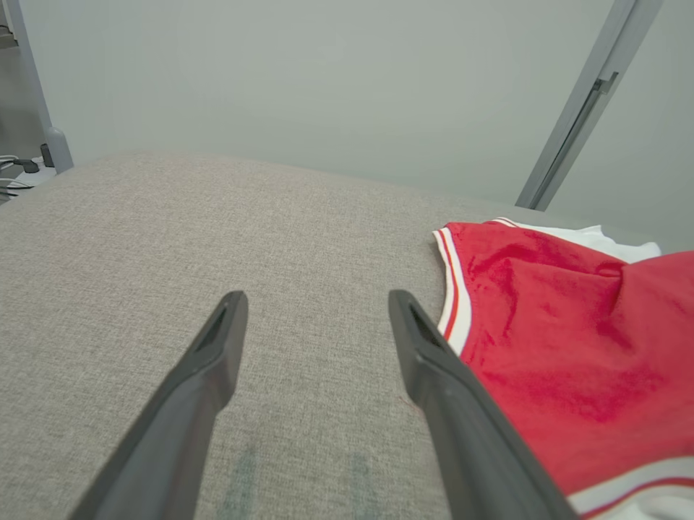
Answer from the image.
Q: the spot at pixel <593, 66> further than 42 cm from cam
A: yep
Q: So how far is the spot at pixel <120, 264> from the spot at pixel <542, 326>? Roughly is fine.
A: 27 cm
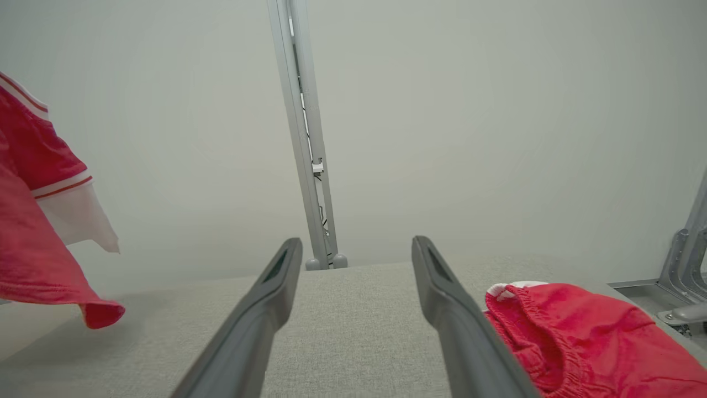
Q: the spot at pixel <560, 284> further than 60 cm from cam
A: nope
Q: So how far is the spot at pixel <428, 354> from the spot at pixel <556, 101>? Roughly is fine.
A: 65 cm
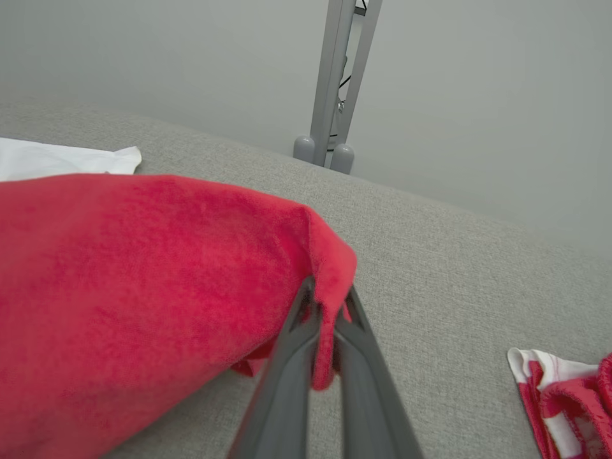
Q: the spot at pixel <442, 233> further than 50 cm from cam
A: nope
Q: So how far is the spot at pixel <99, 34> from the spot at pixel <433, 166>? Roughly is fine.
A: 62 cm
